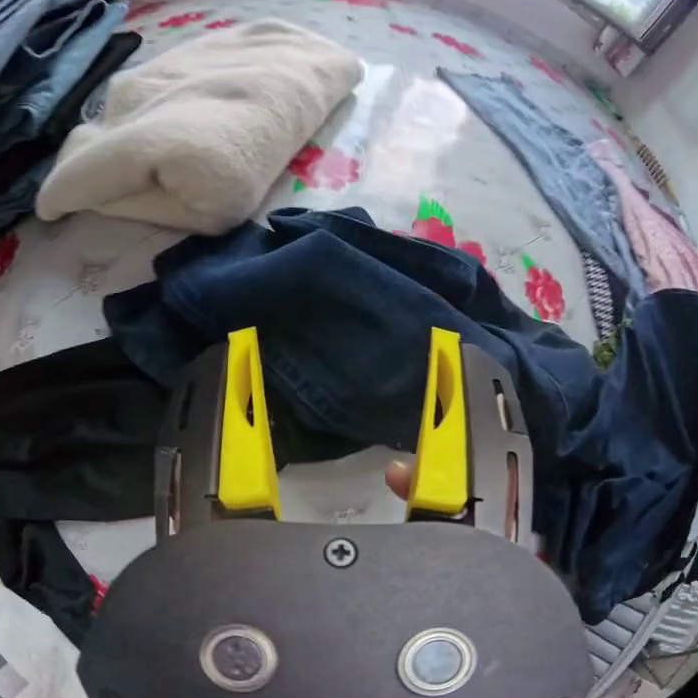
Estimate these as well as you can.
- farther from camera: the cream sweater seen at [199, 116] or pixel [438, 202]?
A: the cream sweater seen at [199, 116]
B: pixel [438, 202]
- B
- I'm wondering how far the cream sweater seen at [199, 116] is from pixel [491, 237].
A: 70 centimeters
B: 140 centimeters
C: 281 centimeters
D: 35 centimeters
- D
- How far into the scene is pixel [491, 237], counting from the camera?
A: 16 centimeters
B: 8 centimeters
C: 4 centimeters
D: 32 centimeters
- D
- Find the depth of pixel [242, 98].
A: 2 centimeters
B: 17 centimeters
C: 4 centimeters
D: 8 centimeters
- B
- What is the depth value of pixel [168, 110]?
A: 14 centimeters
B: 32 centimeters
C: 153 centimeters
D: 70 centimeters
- A
